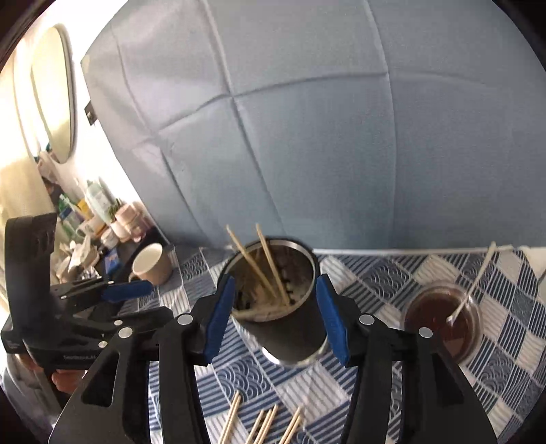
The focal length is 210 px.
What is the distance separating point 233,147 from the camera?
1.003ft

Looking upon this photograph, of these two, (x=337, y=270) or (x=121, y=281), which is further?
(x=121, y=281)

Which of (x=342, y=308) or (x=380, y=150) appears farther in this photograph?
(x=380, y=150)

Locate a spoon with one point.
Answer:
(471, 290)

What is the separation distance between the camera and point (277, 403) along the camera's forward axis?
0.219 meters

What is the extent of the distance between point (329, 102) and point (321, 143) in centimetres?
6.0

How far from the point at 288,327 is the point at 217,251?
358 mm

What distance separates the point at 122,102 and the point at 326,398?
62.4 cm

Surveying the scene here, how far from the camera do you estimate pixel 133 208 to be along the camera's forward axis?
51.8 centimetres

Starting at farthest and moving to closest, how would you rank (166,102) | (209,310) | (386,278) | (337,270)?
1. (337,270)
2. (386,278)
3. (166,102)
4. (209,310)

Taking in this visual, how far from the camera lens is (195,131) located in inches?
11.92

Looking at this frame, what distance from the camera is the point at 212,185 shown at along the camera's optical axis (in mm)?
376

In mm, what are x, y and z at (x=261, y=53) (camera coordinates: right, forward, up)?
(-14, 198, 219)

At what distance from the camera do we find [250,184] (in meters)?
0.348

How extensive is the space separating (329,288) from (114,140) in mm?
547

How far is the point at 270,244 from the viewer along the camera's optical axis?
243 mm

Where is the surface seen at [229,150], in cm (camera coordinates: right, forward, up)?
(-6.8, 31.1, 12.2)

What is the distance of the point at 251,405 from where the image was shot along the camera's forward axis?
0.730ft
